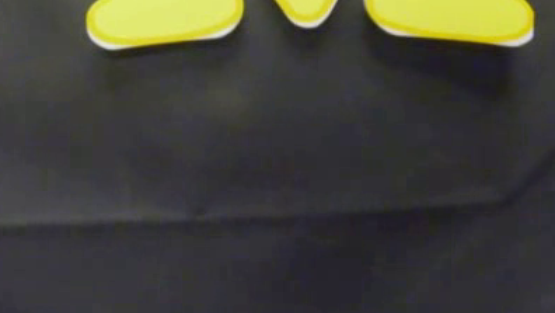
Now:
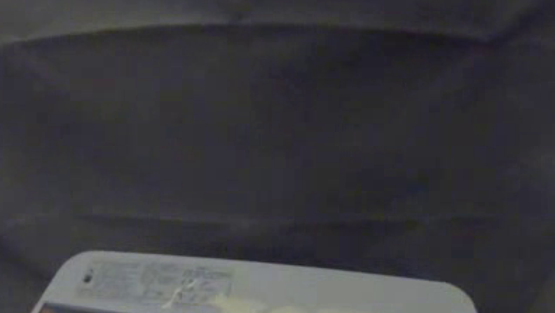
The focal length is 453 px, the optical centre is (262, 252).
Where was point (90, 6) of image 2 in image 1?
[15, 187]
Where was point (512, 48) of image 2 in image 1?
[526, 200]
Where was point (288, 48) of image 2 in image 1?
[263, 237]
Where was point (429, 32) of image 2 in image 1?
[433, 200]
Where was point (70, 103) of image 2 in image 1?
[12, 297]
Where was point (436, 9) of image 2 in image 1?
[443, 169]
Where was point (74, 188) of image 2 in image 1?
out of view
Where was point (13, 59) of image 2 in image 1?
out of view
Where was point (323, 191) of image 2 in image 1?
out of view
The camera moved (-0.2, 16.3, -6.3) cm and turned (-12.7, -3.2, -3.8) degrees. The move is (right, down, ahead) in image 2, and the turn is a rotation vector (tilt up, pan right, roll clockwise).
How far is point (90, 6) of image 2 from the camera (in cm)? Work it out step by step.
Same point in image 1: (15, 187)
Lens distortion: too large to triangulate
Depth ≈ 42.2 cm
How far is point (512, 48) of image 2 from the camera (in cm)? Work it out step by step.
Same point in image 1: (526, 200)
Lens distortion: too large to triangulate
Depth ≈ 45.6 cm
